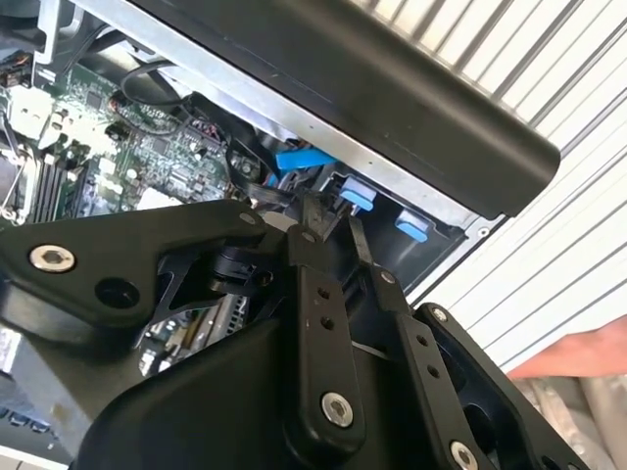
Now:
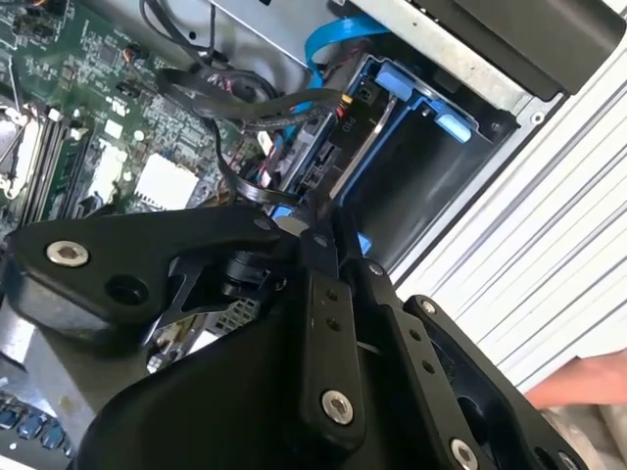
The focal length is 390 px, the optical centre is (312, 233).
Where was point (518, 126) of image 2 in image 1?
[467, 238]
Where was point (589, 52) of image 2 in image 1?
[527, 182]
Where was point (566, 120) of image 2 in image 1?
hidden
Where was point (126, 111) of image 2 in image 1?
[117, 150]
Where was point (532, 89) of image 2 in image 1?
[478, 211]
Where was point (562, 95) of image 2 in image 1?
[504, 216]
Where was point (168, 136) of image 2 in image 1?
[159, 172]
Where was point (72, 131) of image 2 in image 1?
[68, 174]
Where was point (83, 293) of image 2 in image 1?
on the gripper
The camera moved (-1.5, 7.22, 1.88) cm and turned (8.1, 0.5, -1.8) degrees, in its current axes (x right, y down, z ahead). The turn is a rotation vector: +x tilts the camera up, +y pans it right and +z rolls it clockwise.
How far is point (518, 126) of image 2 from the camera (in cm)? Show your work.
In image 1: (467, 238)
Lens distortion: small
Corrected for the turn = (467, 238) rotated by (-8.1, -0.5, 1.8) degrees = (464, 298)
Parallax in y = 298 - 126 = 172 px
Pixels from centre = 298 - 233 = 65 px
Depth = (focal length · move down - pixels from centre · move ahead) / parallax = (390 · 7.22 - 65 · 1.88) / 172 = (2815.8 - 122.2) / 172 = 2693.6 / 172 = 15.7 cm
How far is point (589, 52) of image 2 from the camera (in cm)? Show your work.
In image 1: (527, 182)
Lens distortion: small
Corrected for the turn = (527, 182) rotated by (-8.1, -0.5, 1.8) degrees = (522, 244)
Parallax in y = 244 - 52 = 192 px
Pixels from centre = 244 - 233 = 11 px
Depth = (focal length · move down - pixels from centre · move ahead) / parallax = (390 · 7.22 - 11 · 1.88) / 192 = (2815.8 - 20.68) / 192 = 2795.12 / 192 = 14.6 cm
